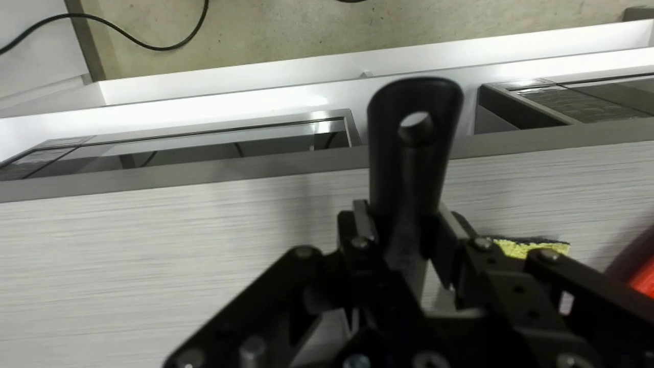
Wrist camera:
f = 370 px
Please compute the straight-line distance between the handle near (413, 158) and the spot at pixel (191, 257). (Unit: mm) Answer in JSON.
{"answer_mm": 179}
How far does the handle near (413, 158) lie from the point of view of this shot? (Unit: mm) Answer in JSON.
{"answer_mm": 129}
What's the depth to the spot at pixel (505, 113)? (Unit: mm) Answer in JSON.
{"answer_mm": 527}
Check whether the spot at pixel (248, 40) lies at a greater depth than the spot at pixel (140, 258). Answer in JSON.
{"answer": true}
Roughly how much farther back than the spot at pixel (222, 182) is the spot at pixel (106, 48)? (Unit: mm) Answer in JSON.
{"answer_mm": 903}
